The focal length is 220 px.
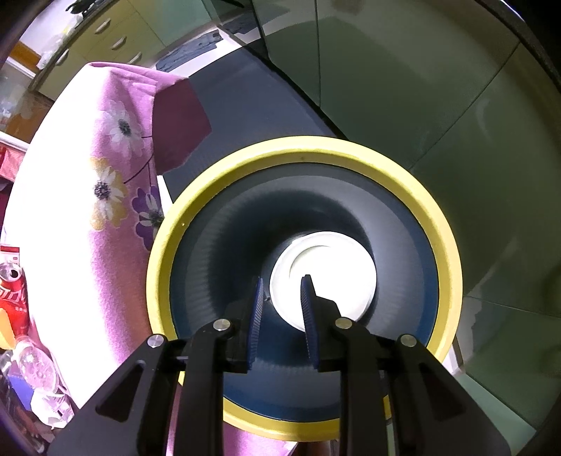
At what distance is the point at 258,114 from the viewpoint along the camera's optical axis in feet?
3.004

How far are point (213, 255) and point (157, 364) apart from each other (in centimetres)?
12.4

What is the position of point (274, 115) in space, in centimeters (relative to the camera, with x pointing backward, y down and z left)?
(-90.1, -53.6, 2.9)

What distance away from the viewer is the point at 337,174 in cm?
15.4

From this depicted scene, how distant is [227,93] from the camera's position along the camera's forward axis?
3.167 ft

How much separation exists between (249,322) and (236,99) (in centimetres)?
114.5

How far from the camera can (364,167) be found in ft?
0.457

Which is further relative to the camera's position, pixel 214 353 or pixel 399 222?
pixel 399 222

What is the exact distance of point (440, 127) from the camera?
0.837ft

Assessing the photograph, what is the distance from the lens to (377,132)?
0.462 meters

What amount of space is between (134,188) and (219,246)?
133 mm

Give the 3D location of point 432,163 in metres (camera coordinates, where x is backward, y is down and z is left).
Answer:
(-0.338, -0.134, -0.300)

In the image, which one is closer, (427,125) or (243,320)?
(243,320)

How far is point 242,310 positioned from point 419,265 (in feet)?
0.423

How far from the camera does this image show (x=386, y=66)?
269 millimetres

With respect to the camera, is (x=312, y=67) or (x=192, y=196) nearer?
(x=192, y=196)

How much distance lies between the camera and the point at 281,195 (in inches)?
6.67
